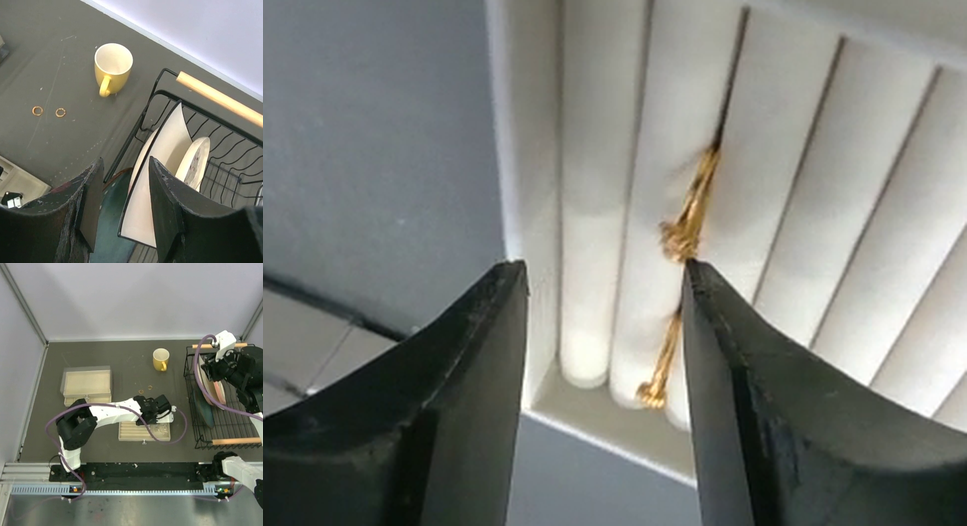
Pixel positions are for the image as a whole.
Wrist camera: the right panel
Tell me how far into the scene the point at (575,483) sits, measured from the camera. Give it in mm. 336 mm
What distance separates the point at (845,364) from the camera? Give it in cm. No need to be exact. 17 cm
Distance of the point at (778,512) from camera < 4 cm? no
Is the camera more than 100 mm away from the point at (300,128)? yes
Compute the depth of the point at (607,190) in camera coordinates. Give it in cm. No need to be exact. 16 cm
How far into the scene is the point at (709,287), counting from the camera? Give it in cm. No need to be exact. 13 cm
